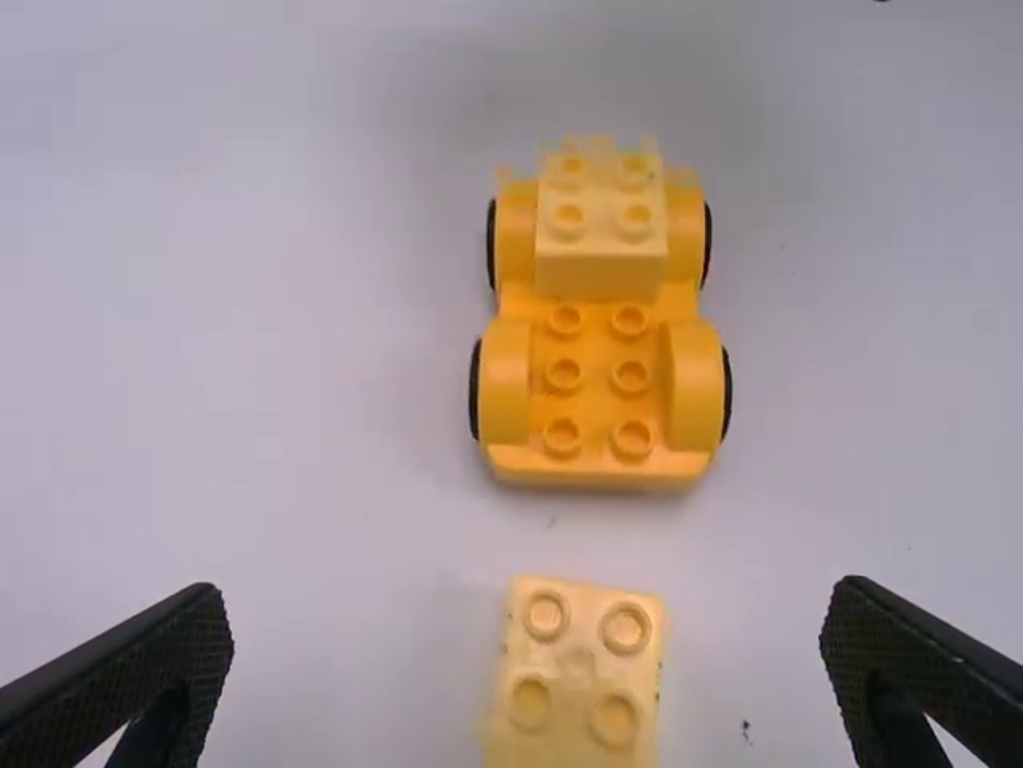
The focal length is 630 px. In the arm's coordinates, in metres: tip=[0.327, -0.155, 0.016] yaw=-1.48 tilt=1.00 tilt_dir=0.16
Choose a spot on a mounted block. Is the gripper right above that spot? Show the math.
Mounted block: at (600, 247)
Spot straight below the gripper: (546, 649)
Offset right in the image: about 0.017 m
Offset up in the image: about 0.086 m
Image right, in the arm's axes = (cos(yaw), sin(yaw)) = (cos(-1.48), sin(-1.48)) = (0.091, -0.996)
Image up, in the arm's axes = (-sin(yaw), cos(yaw)) = (0.996, 0.091)
Move = offset right * image right + offset up * image up = 0.017 * (0.091, -0.996) + 0.086 * (0.996, 0.091) = (0.087, -0.009) m
New position = tip + move = (0.327, -0.155) + (0.087, -0.009) = (0.414, -0.164) m
Distance to move = sqrt(0.087^2 + (-0.009)^2) = 0.087 m
Lined up (within 0.02 m)? 0.087 >= 0.02, so no
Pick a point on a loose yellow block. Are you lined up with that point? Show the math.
Loose yellow block: at (576, 674)
Spot straight below the gripper: (546, 649)
Offset right in the image: about 0.006 m
Offset up in the image: about -0.005 m
Image right, in the arm's axes = (cos(yaw), sin(yaw)) = (cos(-1.48), sin(-1.48)) = (0.091, -0.996)
Image up, in the arm's axes = (-sin(yaw), cos(yaw)) = (0.996, 0.091)
Move = offset right * image right + offset up * image up = 0.006 * (0.091, -0.996) + (-0.005) * (0.996, 0.091) = (-0.004, -0.006) m
New position = tip + move = (0.327, -0.155) + (-0.004, -0.006) = (0.323, -0.161) m
Distance to move = sqrt((-0.004)^2 + (-0.006)^2) = 0.007 m
Lined up (within 0.02 m)? 0.007 < 0.02, so yes
